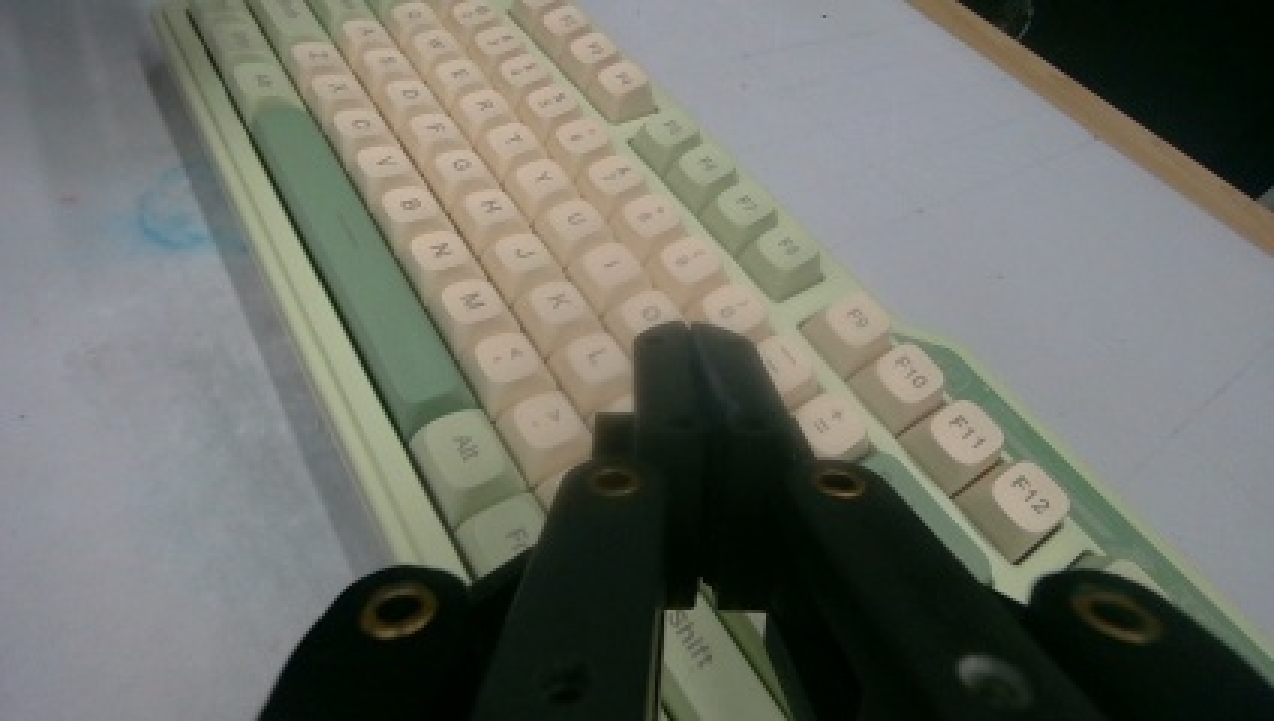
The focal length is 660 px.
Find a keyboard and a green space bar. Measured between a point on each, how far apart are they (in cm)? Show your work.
Keyboard: at (497, 208), depth ~ 18.1 cm
Green space bar: at (410, 365), depth ~ 14.8 cm
Gap in the image plane ~ 4.5 cm
Depth gap = 18.1 - 14.8 = 3.3 cm
Total distance = sqrt(gap in the image plane**2 + depth gap**2) = sqrt(4.5**2 + 3.3**2) = 5.6 cm
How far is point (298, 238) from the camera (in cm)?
17.5
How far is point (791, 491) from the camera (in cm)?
7.2
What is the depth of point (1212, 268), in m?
0.287
